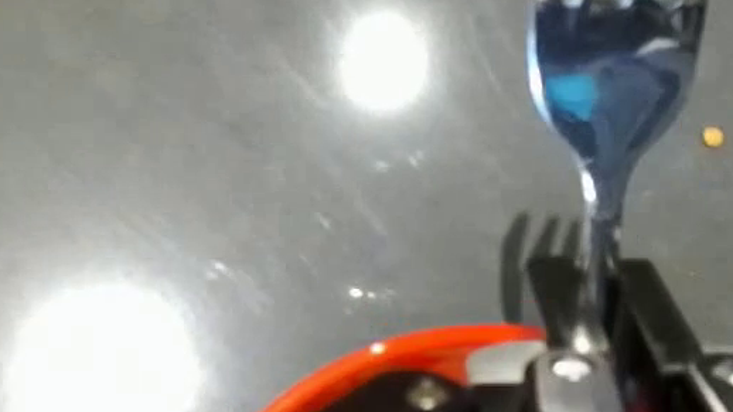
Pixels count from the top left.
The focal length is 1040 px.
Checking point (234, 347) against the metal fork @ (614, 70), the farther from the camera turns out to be point (234, 347).
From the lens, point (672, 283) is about 10.5 inches away.
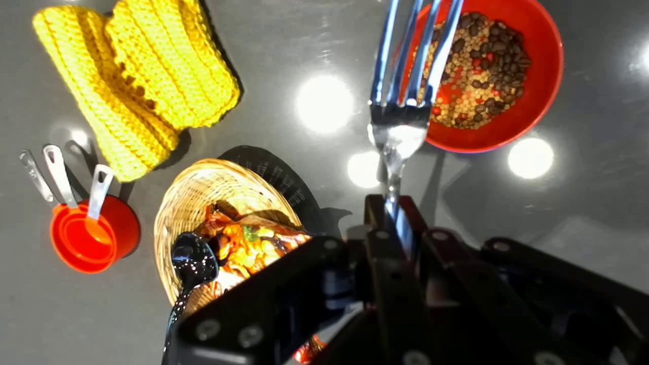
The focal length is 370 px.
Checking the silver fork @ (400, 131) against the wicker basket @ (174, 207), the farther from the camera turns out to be the wicker basket.
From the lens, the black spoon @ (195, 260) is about 16.0 inches away.
